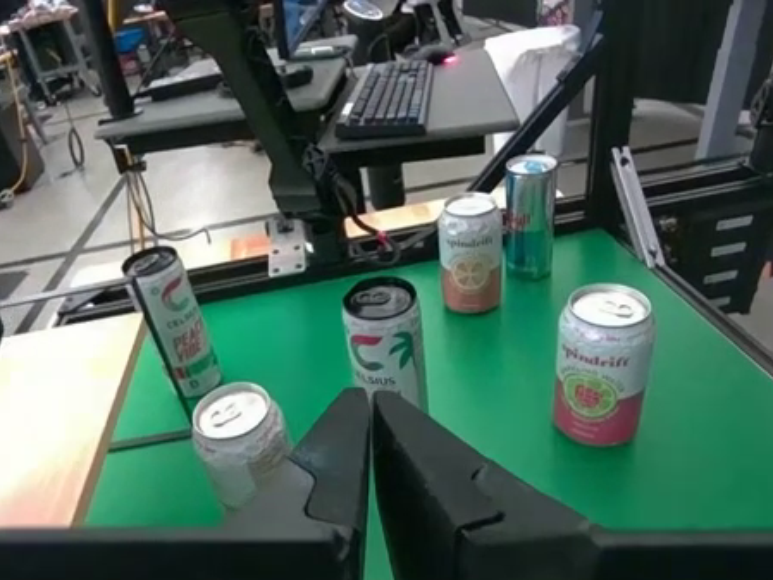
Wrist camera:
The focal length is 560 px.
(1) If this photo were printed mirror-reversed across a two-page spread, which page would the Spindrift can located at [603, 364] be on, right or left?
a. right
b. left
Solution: b. left
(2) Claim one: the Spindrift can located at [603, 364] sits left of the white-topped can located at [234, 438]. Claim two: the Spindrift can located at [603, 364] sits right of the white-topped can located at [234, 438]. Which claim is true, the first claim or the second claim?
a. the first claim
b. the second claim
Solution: b. the second claim
